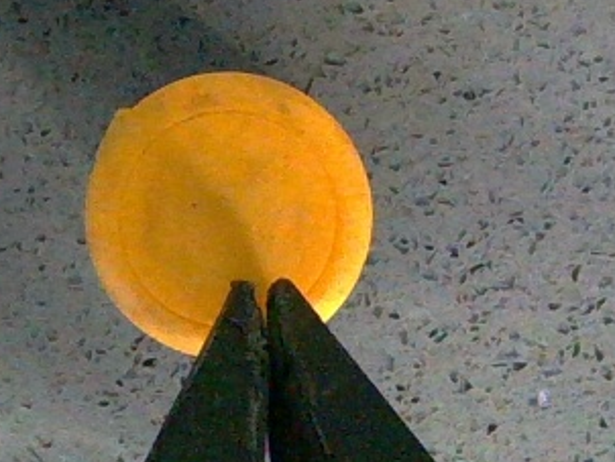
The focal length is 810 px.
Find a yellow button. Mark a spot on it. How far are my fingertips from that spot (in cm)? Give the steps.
Where the fingertips would meet: at (261, 305), depth ≈ 10.0 cm
Yellow button: at (227, 180), depth ≈ 10.1 cm
Ahead = object depth - fingertip depth = 10.1 - 10.0 = 0.1 cm
Right of the fingertips ≈ -0.4 cm
Down from the fingertips ≈ -1.5 cm
Distance = √(ahead² + right² + down²) = √(0.1² + (-0.4)² + (-1.5)²) = 1.6 cm
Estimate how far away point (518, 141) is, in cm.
16.9
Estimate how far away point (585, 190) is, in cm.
16.9
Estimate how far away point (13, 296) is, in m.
0.170
